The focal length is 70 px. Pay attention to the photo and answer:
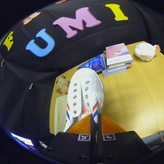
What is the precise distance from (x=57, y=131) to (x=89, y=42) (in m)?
0.864

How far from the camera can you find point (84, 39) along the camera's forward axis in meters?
0.635

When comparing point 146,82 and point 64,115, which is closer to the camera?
point 146,82

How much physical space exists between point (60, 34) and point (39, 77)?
0.752 m

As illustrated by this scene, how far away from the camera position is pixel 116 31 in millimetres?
522

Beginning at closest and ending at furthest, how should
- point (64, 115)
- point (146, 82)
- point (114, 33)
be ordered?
point (146, 82), point (64, 115), point (114, 33)

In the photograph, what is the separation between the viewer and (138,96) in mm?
293

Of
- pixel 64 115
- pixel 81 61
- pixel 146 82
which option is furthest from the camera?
pixel 81 61

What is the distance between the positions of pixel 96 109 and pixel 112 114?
0.900ft

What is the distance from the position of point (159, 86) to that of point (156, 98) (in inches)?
3.38

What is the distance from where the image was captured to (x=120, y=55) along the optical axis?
40.9cm

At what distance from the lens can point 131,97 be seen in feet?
1.045

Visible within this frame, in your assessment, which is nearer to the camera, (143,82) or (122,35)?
(143,82)

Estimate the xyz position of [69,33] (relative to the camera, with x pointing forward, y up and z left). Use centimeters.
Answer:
(56.9, 53.0, 15.2)

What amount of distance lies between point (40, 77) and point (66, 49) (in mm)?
629

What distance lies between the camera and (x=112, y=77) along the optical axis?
18.58 inches

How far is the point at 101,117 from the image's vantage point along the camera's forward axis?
11.6 centimetres

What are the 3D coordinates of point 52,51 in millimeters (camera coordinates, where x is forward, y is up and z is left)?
(716, 388, 347)

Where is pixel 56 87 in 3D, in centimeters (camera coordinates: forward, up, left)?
(88.4, -7.4, 32.2)

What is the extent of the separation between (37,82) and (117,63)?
1.133m

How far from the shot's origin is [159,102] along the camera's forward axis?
194 millimetres

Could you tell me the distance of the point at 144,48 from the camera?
0.296 metres

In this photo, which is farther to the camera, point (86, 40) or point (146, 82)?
point (86, 40)
